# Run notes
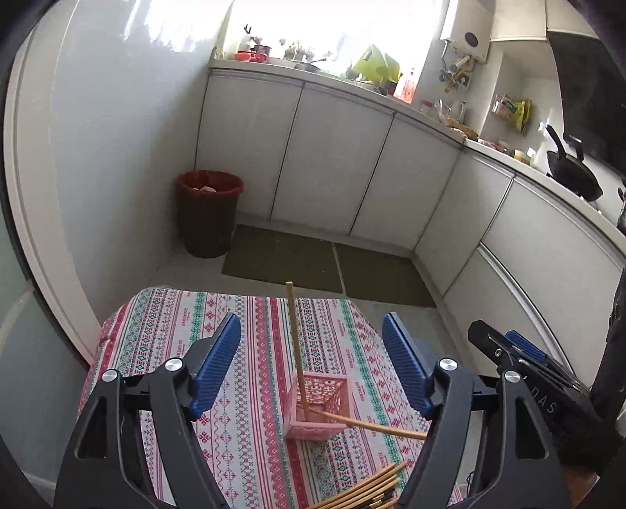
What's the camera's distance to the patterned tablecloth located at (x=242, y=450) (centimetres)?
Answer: 25.2 centimeters
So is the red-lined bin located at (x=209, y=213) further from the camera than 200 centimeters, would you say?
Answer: no
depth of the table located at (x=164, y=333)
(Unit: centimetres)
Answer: 36.4 centimeters
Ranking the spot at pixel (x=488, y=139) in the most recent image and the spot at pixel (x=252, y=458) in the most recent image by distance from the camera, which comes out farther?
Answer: the spot at pixel (x=488, y=139) in the most recent image
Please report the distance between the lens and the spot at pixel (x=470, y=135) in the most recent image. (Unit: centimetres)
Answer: 105.4 centimeters
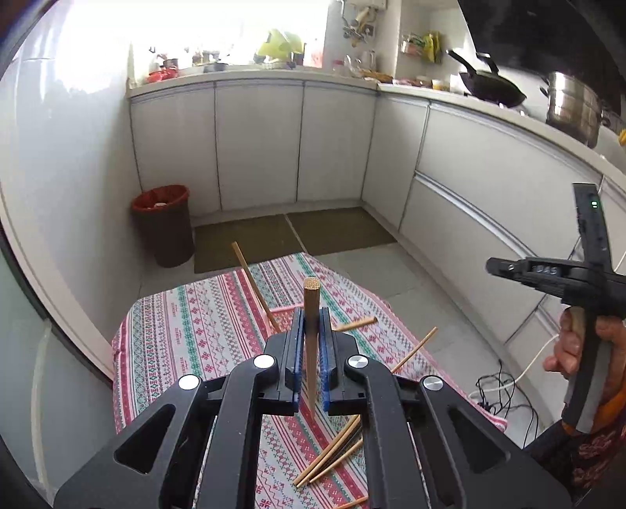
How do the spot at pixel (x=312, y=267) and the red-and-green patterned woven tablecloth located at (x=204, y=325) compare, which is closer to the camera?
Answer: the red-and-green patterned woven tablecloth located at (x=204, y=325)
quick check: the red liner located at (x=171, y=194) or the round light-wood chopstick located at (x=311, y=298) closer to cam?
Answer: the round light-wood chopstick
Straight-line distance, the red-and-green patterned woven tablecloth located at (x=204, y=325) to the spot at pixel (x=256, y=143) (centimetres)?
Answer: 90.3 centimeters
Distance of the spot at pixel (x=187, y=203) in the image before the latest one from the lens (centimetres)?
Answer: 79.4 centimeters
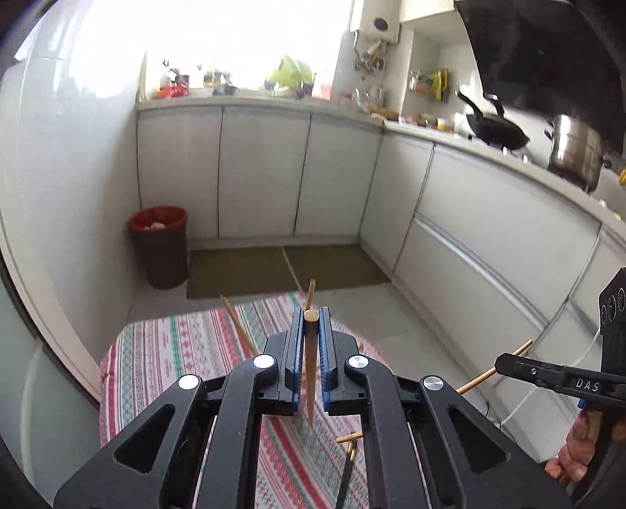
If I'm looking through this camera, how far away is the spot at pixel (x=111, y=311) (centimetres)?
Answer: 60.6 centimeters
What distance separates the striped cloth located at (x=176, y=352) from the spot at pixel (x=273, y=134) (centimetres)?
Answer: 96.9 centimeters
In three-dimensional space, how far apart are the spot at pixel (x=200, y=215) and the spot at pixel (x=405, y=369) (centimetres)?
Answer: 114.8 centimeters
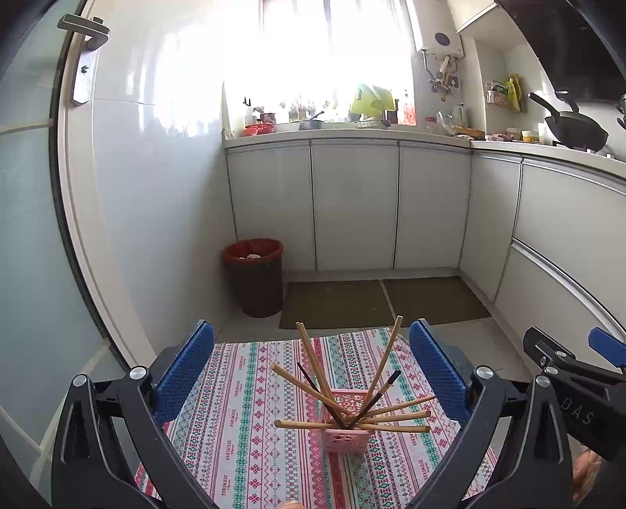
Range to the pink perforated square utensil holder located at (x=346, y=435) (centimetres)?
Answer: 26.5 centimeters
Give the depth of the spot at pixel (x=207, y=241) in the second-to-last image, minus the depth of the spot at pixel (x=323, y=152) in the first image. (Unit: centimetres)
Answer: 20.4 centimeters
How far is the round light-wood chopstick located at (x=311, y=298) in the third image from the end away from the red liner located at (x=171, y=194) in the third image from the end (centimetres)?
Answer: 110.8 centimeters
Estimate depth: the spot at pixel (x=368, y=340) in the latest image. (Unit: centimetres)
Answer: 54.3 centimeters
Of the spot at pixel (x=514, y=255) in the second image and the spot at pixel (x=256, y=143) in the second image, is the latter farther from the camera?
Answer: yes
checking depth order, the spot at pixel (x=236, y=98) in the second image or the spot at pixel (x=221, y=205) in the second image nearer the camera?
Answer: the spot at pixel (x=236, y=98) in the second image
